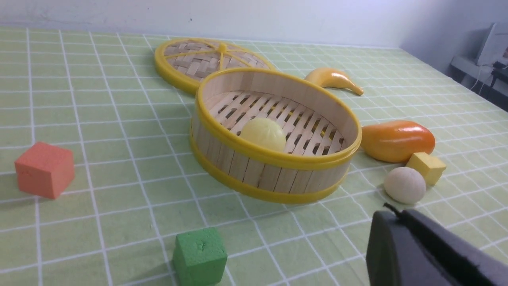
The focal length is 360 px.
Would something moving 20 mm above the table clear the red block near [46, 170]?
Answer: No.
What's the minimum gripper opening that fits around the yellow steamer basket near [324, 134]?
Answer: 191 mm.
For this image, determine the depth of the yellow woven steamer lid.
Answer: 598 mm.
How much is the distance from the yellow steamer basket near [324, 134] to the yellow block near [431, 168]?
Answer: 155 mm.
